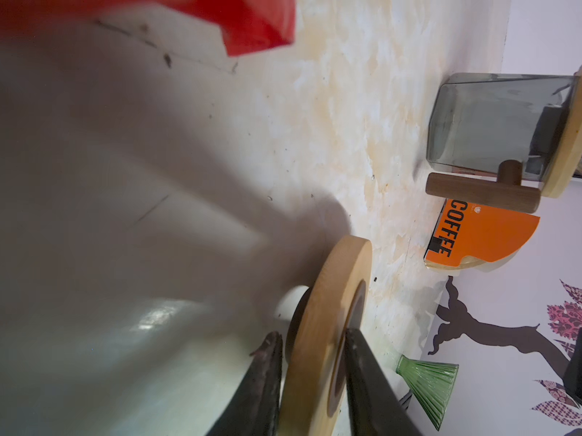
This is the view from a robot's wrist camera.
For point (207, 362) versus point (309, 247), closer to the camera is point (207, 362).
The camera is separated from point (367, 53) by 12.2 cm.
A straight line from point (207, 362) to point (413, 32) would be 21.2 cm long.
